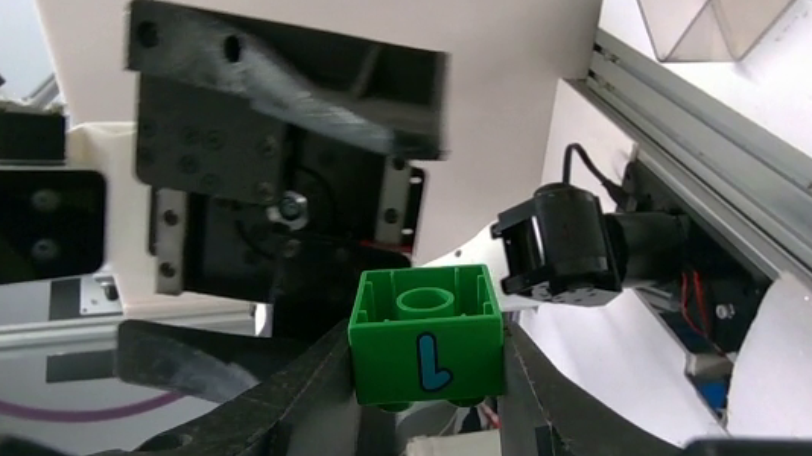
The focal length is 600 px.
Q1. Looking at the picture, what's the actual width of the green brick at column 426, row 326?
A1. 3.1cm, roughly.

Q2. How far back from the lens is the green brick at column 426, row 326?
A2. 12.1cm or so.

